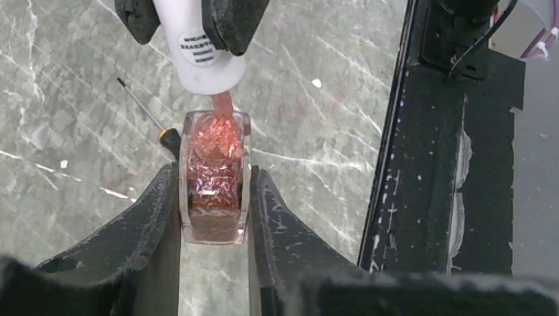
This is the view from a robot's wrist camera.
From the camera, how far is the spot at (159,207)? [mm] ~115 mm
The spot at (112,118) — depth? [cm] ~41.2 cm
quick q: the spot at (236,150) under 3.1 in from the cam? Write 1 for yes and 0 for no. 0
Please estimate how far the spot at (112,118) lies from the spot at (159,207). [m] ~0.324 m
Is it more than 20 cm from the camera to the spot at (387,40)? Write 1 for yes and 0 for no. 1
